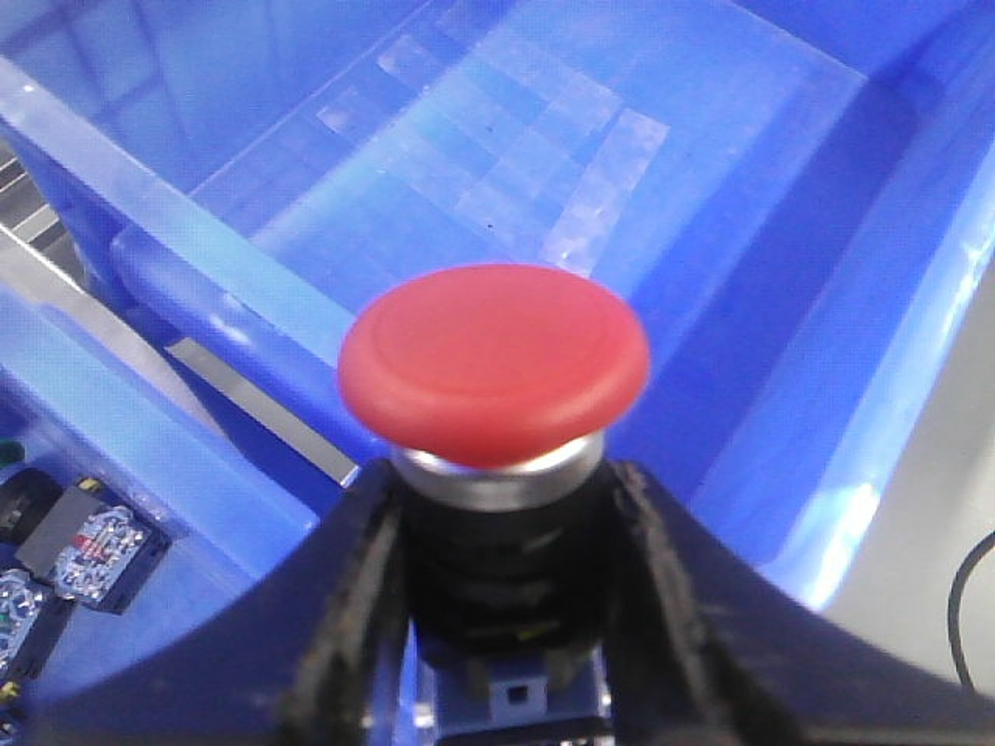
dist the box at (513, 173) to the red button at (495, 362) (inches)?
About 14.3 in

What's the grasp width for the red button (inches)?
About 1.5 in

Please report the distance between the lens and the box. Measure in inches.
About 17.4 in

